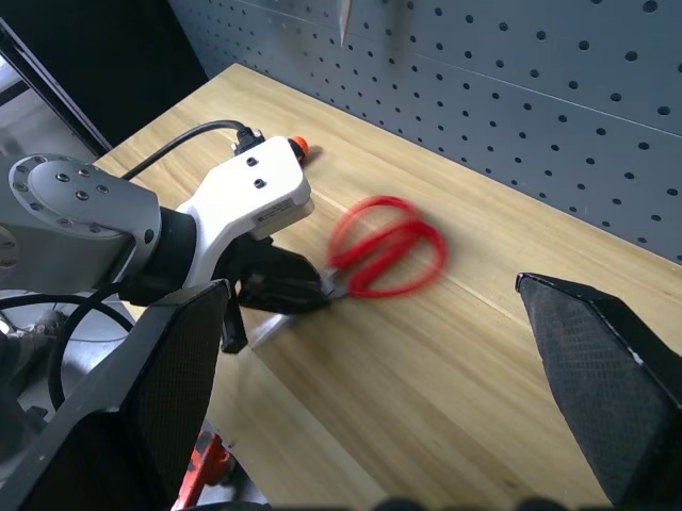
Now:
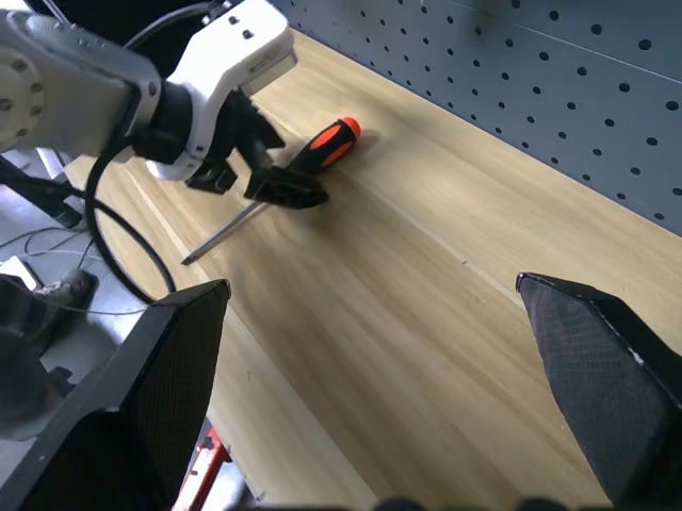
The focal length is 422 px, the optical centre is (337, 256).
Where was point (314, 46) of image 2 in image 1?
[270, 82]
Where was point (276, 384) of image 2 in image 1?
[245, 357]
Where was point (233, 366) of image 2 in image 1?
hidden
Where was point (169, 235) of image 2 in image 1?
hidden
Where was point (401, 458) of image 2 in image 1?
[350, 402]
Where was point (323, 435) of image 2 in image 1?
[286, 393]
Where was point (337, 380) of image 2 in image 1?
[296, 348]
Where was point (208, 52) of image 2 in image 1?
moved
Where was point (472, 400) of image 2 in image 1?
[407, 351]
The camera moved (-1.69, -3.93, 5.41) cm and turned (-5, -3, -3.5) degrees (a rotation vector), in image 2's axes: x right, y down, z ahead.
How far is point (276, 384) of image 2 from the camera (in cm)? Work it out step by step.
Match in image 1: (245, 357)
Lens distortion: small
Without the rotation = (245, 357) rotated by (5, 3, 3.5) degrees = (264, 313)
Parallax in y = 313 − 384 = -71 px
Pixels from centre = 313 − 256 = 57 px
Depth = (focal length × move down − pixels from centre × move ahead) / parallax = (422 × (-3.93) − 57 × 5.41) / (-71) = (-1658.46 − 308.37) / (-71) = -1966.83 / (-71) = 27.7 cm
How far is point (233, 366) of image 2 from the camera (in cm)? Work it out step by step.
Match in image 1: hidden, so can't triangulate
Depth ≈ 28.5 cm
